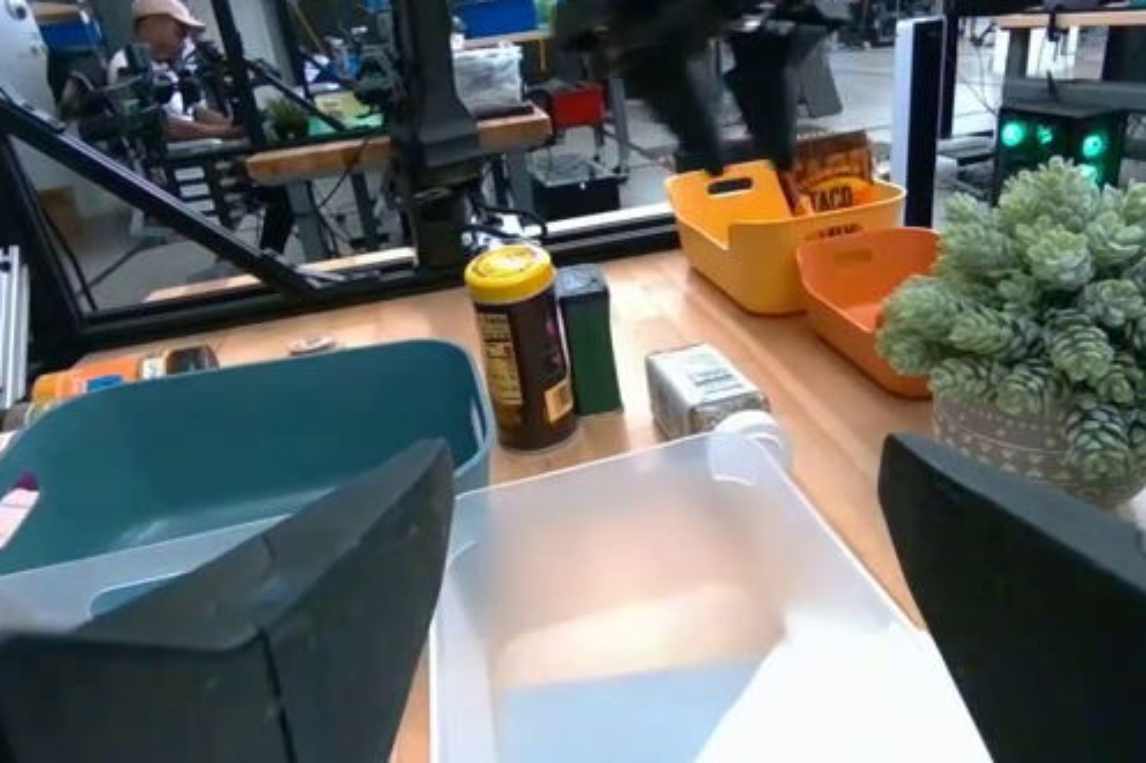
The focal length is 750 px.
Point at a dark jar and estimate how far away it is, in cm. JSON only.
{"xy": [514, 345], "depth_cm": 41.3}
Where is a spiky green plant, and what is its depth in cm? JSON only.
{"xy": [1077, 327], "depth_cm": 27.6}
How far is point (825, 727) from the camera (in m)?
0.24
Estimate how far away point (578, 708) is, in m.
0.27
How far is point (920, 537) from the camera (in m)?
0.09
